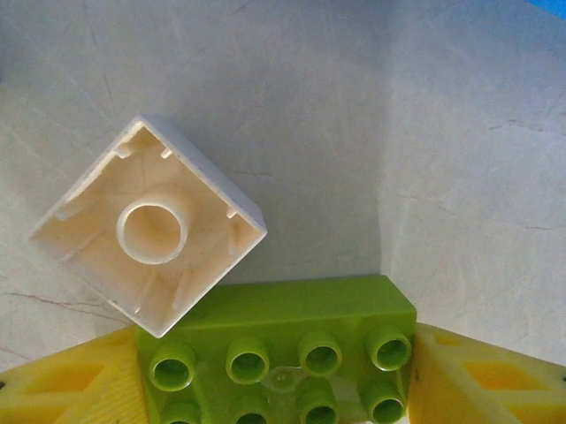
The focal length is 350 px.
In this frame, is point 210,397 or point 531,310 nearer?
point 210,397

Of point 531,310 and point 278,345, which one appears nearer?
point 278,345

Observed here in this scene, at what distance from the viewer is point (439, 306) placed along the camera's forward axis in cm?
10.4

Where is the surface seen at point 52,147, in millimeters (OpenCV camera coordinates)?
(-52, -15, 80)

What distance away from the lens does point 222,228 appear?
81mm

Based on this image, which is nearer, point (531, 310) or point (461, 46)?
point (461, 46)

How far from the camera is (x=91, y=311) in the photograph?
9.1cm

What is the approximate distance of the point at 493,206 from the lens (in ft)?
0.320

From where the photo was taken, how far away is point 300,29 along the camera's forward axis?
0.261 feet

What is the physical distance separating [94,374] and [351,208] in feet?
0.227

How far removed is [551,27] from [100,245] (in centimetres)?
11.9

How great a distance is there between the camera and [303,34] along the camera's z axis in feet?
0.263

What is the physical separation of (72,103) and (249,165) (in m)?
0.042

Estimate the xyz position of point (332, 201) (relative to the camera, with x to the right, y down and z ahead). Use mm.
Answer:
(14, -3, 92)

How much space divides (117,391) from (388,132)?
8.6cm

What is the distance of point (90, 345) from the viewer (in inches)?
3.04

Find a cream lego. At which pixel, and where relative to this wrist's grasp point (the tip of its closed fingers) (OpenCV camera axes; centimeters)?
(150,233), offset (-2.8, -3.1, -2.0)

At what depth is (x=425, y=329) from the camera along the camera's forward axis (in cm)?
8.4

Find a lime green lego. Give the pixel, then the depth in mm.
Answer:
(292, 314), 80 mm
